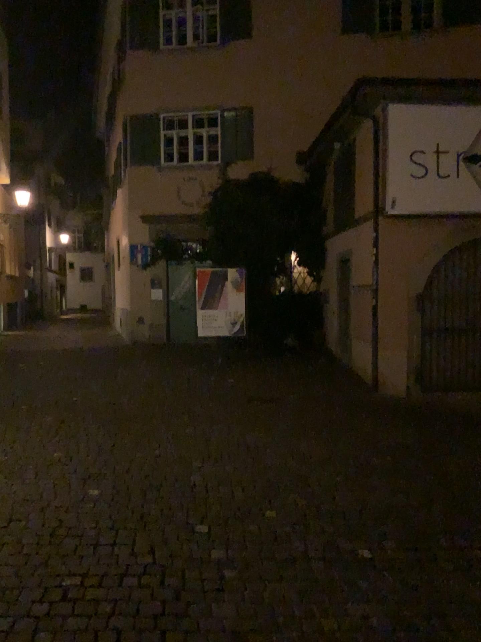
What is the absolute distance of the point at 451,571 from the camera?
3.15 m

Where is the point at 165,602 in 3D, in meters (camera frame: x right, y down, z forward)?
(-0.37, 1.43, 2.65)

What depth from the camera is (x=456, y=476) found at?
4.62 m

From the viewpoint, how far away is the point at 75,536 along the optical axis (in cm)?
323

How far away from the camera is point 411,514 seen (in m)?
3.89

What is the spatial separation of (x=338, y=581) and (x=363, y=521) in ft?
2.78

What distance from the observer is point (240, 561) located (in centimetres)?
310

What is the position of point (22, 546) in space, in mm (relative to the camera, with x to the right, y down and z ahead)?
(-1259, 1350, 3092)

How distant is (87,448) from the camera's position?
484cm

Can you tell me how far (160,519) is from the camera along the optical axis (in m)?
3.57

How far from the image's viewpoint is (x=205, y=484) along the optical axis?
13.9 feet

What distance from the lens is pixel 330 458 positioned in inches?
195

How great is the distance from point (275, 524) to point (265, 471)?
38.3 inches

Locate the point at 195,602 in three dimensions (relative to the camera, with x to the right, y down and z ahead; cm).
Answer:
(-22, 144, 268)
